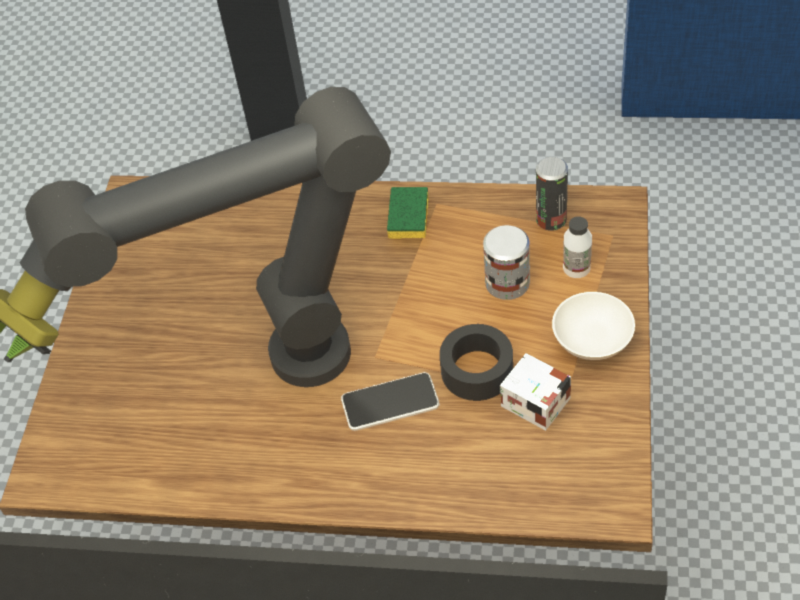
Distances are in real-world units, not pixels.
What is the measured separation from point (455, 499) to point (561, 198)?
1.832 feet

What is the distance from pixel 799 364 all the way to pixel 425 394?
1228 millimetres

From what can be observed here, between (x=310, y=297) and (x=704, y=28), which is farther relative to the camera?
(x=704, y=28)

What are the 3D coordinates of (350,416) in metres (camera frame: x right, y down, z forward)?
(-0.077, 0.181, 2.002)

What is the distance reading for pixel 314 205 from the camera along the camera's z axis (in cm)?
180.9

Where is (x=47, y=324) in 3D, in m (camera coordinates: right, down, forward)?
(-0.489, 0.034, 1.784)

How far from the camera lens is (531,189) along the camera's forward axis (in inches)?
89.68

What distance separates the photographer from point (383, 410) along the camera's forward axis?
6.574ft

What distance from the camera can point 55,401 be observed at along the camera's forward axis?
2.078 m

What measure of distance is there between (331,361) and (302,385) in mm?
61

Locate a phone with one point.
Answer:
(389, 401)

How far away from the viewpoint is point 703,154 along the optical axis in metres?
3.319

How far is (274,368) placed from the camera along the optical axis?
2.060 metres

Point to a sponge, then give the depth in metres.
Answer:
[407,212], 2.234 metres

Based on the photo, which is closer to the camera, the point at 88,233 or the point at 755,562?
the point at 88,233

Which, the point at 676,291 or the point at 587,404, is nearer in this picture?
the point at 587,404

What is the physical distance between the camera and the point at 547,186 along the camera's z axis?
2123 millimetres

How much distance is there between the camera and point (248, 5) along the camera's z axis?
311.0 centimetres

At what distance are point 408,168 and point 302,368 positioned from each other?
1.428m
